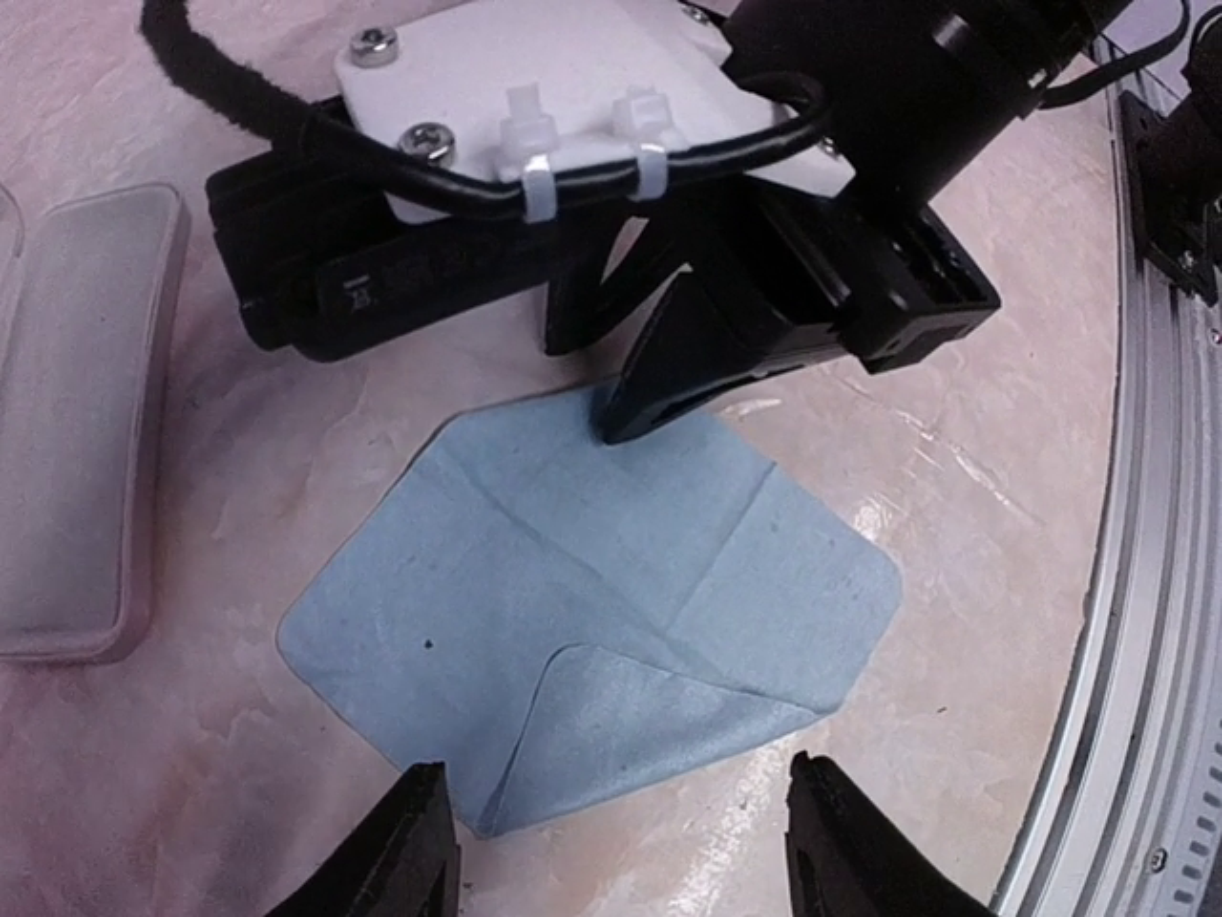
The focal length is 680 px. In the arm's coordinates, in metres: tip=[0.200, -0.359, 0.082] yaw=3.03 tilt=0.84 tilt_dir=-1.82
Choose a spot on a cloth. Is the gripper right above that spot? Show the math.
Cloth: at (594, 612)
Going straight down, the gripper lands at: (577, 761)
Gap right in the image ≈ 0.005 m
Gap up in the image ≈ 0.040 m
Image right, in the arm's axes = (cos(yaw), sin(yaw)) = (cos(3.03), sin(3.03)) = (-0.994, 0.111)
Image up, in the arm's axes = (-sin(yaw), cos(yaw)) = (-0.111, -0.994)
Move = gap right × image right + gap up × image up = 0.005 × (-0.994, 0.111) + 0.040 × (-0.111, -0.994) = (-0.009, -0.039) m
Goal = tip + move = (0.200, -0.359) + (-0.009, -0.039) = (0.191, -0.398) m
Length of the move = √((-0.009)² + (-0.039)²) = 0.040 m
Lined up (within 0.02 m)? 0.040 ≥ 0.02, so no
